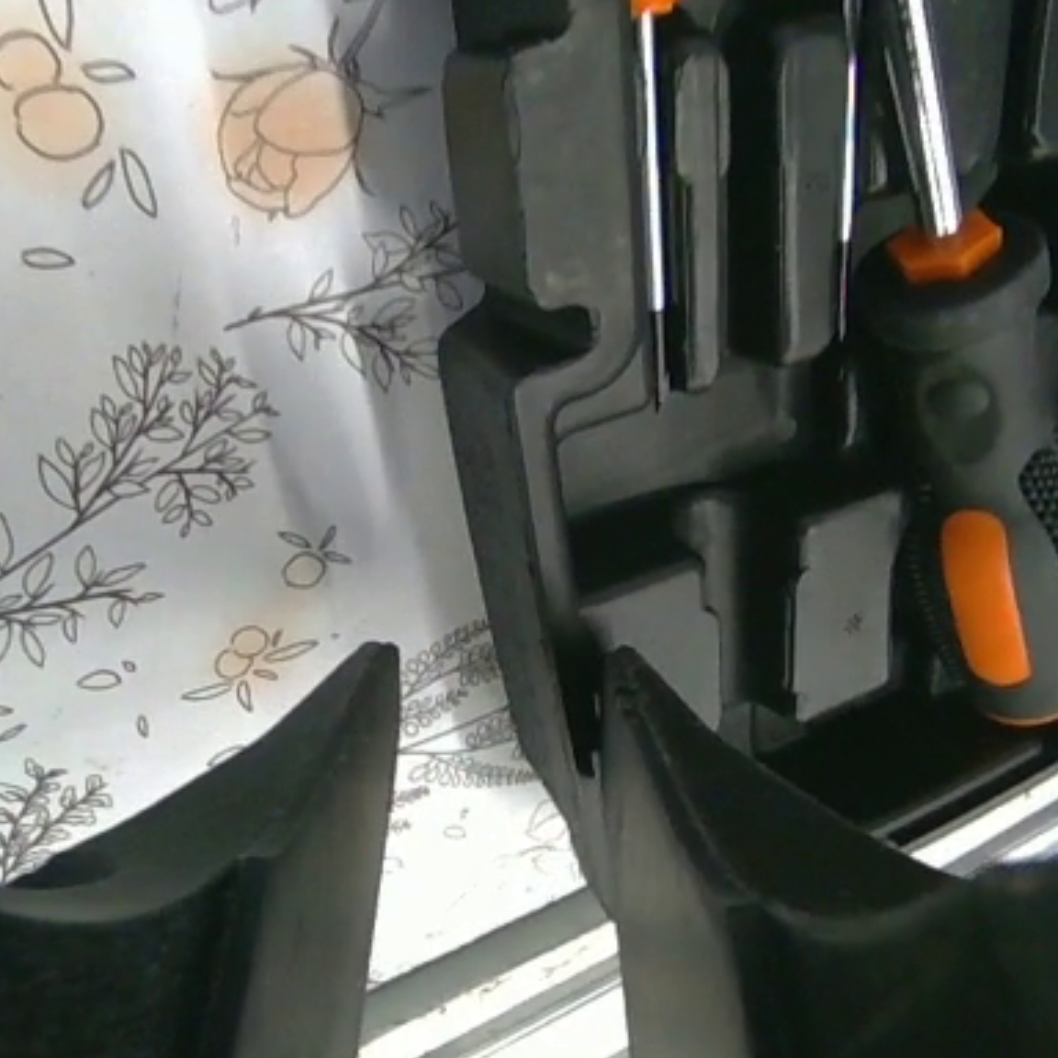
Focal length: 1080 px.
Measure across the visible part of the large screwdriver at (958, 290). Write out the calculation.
Real size ≈ 2.5 cm
Opposite edges: (857, 310), (1049, 273)
Size in the image = √((1049 − 857)² + (310 − 273)²) = 196 px
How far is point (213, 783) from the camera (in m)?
0.10
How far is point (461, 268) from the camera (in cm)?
14.4
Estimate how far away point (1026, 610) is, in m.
0.17
